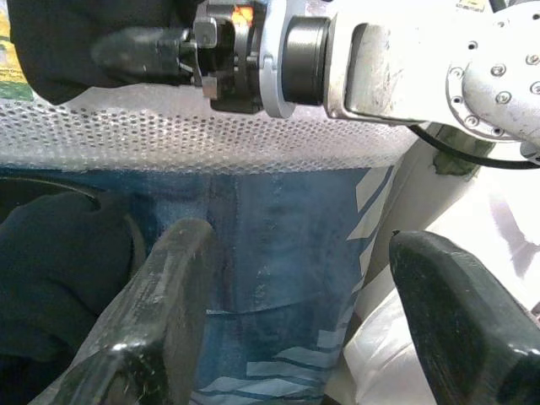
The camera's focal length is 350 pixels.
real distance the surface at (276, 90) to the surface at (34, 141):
23 cm
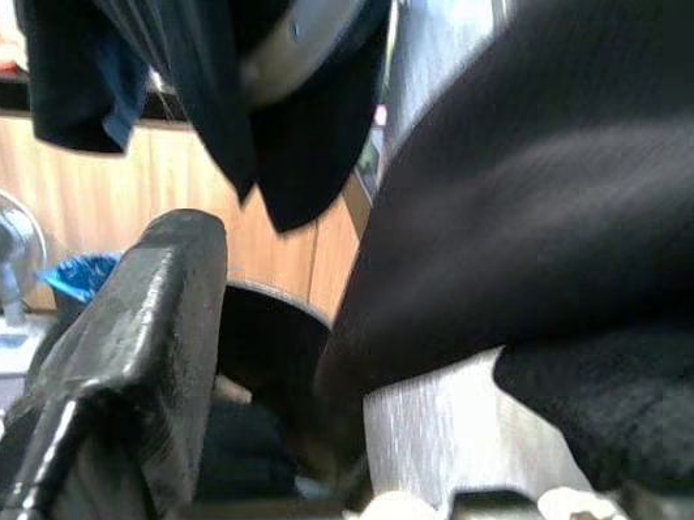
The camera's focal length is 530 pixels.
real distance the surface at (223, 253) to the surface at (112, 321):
3 cm
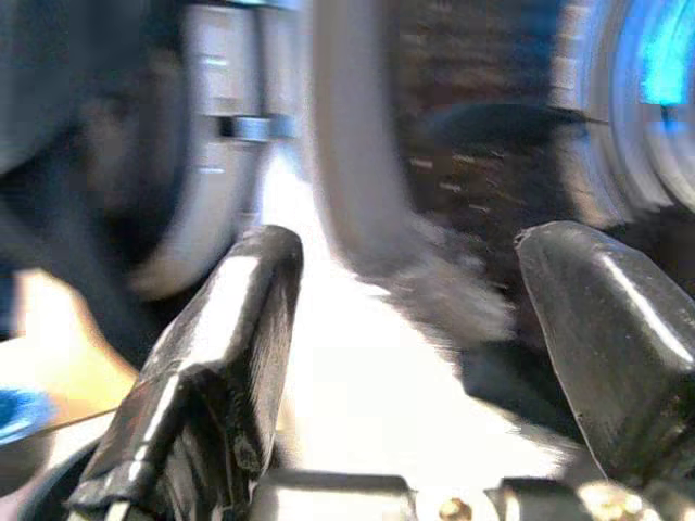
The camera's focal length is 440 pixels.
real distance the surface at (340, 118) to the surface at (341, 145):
2 cm
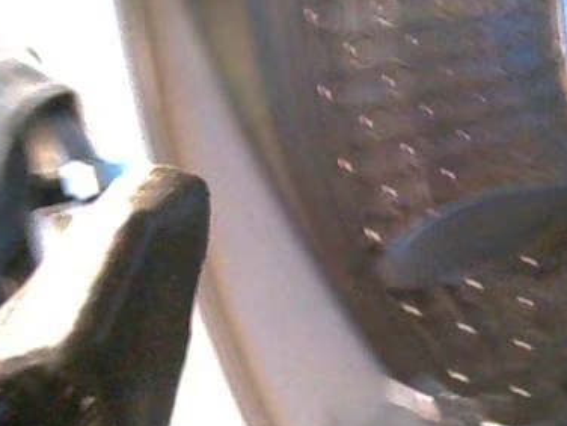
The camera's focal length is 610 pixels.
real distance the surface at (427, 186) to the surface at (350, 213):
8 cm
